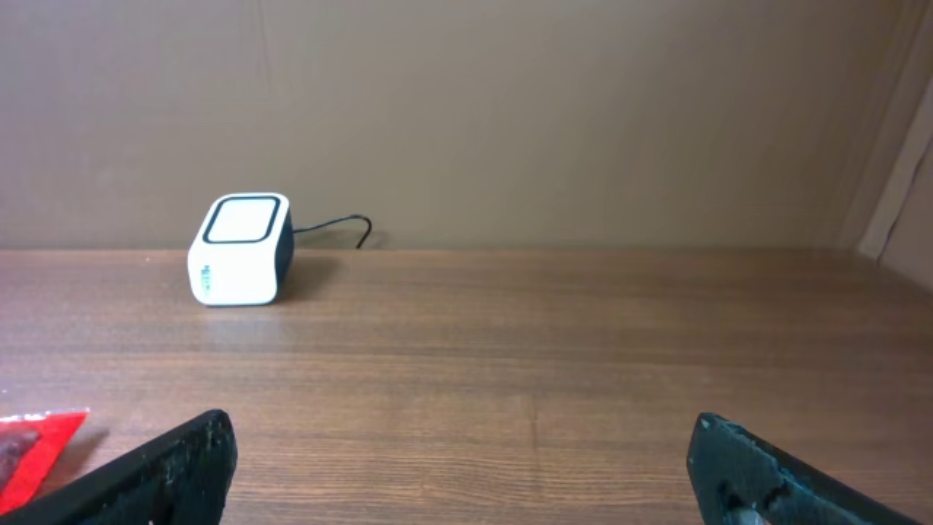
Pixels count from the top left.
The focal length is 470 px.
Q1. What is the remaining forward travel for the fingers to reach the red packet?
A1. Roughly 158 millimetres.

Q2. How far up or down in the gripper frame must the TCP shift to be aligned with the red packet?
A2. 160 millimetres down.

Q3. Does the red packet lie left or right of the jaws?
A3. Left.

